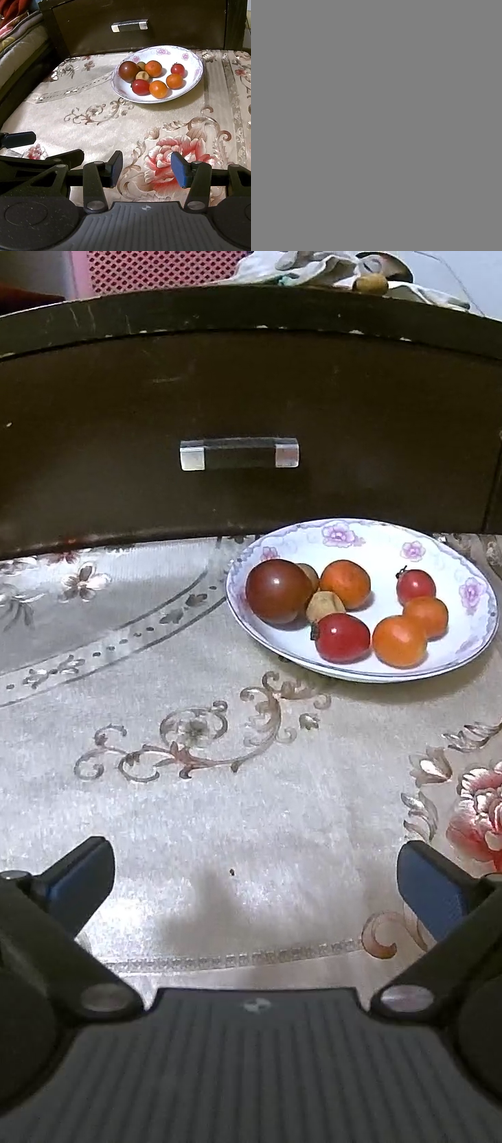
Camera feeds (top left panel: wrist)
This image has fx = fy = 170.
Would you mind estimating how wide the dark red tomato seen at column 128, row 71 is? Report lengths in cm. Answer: 3.9 centimetres
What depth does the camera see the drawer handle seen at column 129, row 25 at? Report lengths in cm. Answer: 36.0 centimetres
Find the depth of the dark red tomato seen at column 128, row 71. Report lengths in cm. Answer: 32.5 centimetres
